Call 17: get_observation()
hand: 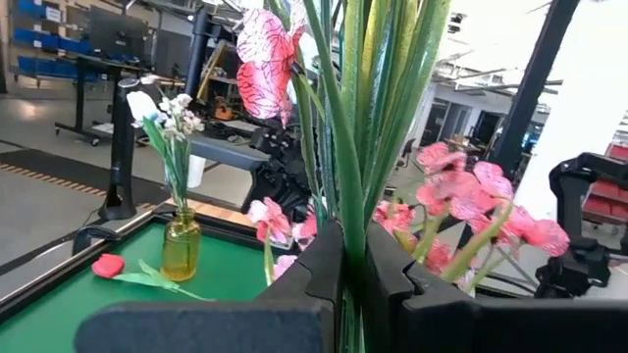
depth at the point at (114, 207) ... 2.36 m.
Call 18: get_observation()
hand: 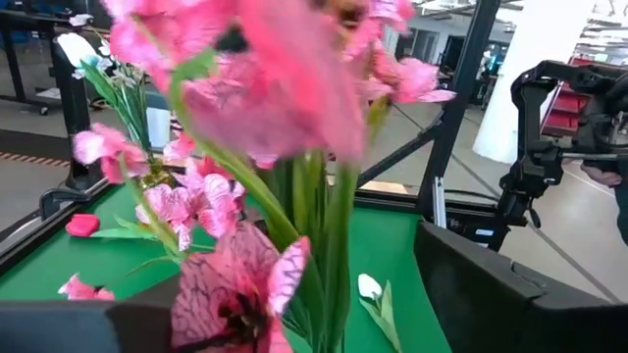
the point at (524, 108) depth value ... 0.78 m.
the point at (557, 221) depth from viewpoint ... 2.84 m.
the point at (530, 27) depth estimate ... 3.47 m.
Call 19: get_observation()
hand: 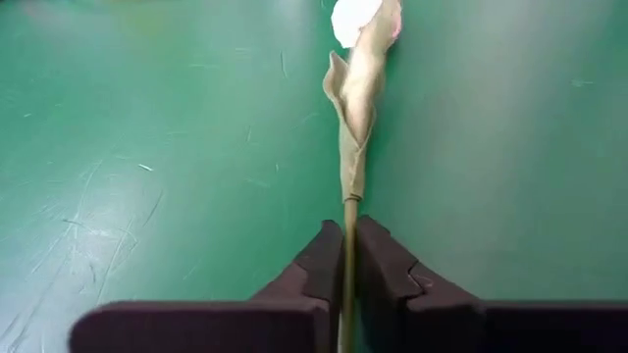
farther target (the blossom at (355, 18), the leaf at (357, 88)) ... The blossom.
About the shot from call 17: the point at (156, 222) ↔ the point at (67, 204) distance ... 2.17 m.
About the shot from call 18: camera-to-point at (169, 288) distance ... 0.06 m.
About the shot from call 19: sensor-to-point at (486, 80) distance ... 0.14 m.
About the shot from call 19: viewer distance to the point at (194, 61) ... 0.21 m.
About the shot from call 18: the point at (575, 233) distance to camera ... 2.65 m.
